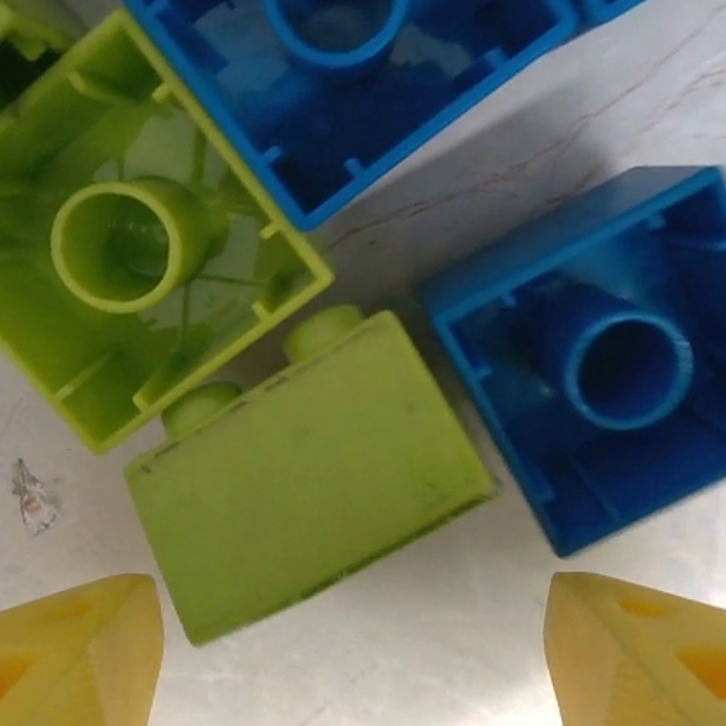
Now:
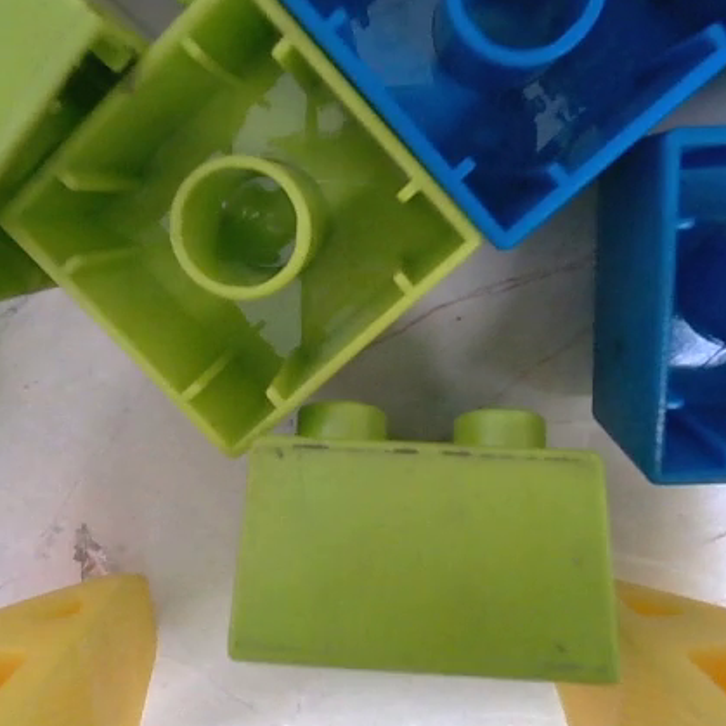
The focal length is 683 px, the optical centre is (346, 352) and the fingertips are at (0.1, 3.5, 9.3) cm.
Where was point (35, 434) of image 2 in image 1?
out of view
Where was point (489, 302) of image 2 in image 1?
[400, 225]
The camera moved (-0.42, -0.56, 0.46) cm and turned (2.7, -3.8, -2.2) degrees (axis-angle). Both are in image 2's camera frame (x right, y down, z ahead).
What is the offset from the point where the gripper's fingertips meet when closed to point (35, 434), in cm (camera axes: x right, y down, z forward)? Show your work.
Match in image 1: out of view, so can't triangulate
Depth ≈ 9.1 cm
Right of the camera = (x - centre x) × depth / focal length = (35 - 346) × 9.1 / 683 = -4.1 cm
Down from the camera = (y - centre y) × depth / focal length = (434 - 352) × 9.1 / 683 = 1.1 cm
Offset = (right, down, depth) - fingertips = (-4.1, 1.1, 9.1) - (0.1, 3.5, 9.3) = (-4.2, -2.4, -0.2) cm
Between the fingers? no
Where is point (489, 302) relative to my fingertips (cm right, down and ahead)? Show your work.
Match in image 1: (400, 225)
Lens distortion: small
Without the rotation = (400, 225) rotated by (-2.7, 3.8, 2.2) degrees = (450, 260)
Disparity in y = 260 - 302 = -42 px
Pixels from centre = 260 - 352 = -92 px
Depth = (focal length × move down - pixels from centre × move ahead) / disparity = (683 × (-0.56) - (-92) × 0.46) / (-42) = (-382.48 - (-42.32)) / (-42) = -340.16 / (-42) = 8.1 cm
Right of the camera = (x - centre x) × depth / focal length = (489 - 346) × 8.1 / 683 = 1.7 cm
Down from the camera = (y - centre y) × depth / focal length = (302 - 352) × 8.1 / 683 = -0.6 cm
Offset = (right, down, depth) - fingertips = (1.7, -0.6, 8.1) - (0.1, 3.5, 9.3) = (1.6, -4.1, -1.2) cm
Between the fingers? no
